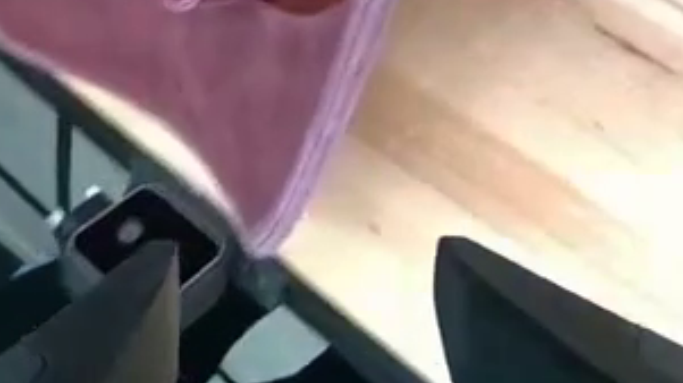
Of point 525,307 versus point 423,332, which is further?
point 423,332

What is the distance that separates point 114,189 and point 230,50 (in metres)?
0.12

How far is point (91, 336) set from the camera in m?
0.07

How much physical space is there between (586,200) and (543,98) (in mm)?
28

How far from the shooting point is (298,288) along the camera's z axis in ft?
0.89

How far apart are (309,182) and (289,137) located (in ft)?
0.06

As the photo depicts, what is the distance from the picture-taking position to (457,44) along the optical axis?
185 mm

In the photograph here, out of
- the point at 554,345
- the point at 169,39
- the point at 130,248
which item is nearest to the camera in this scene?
the point at 554,345

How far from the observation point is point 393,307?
0.25m

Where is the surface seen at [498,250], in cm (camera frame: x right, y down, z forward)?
(4.2, 1.6, 21.0)

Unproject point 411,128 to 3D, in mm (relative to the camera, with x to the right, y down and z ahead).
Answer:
(19, -18, 206)

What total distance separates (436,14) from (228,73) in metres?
0.06

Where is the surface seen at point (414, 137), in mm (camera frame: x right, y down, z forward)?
(19, -15, 207)

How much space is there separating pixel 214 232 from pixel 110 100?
2.78 inches

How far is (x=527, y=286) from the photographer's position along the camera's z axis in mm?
90

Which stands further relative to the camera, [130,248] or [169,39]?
[130,248]

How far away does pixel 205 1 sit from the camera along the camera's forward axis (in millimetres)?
189

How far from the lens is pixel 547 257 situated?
0.20 metres

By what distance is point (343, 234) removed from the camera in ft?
0.80

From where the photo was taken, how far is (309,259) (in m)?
0.26

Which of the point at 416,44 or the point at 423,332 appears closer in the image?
the point at 416,44

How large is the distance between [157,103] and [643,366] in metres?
0.20

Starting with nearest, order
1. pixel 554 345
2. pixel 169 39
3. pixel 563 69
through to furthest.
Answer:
pixel 554 345 < pixel 563 69 < pixel 169 39
